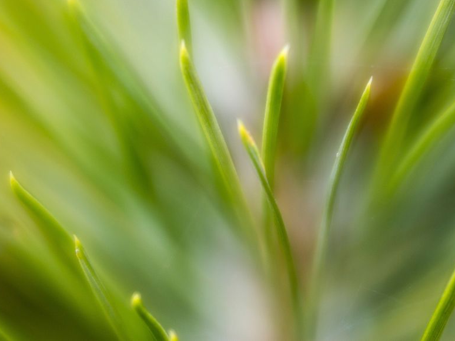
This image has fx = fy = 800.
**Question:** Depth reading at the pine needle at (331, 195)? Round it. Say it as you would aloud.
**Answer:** eight centimetres

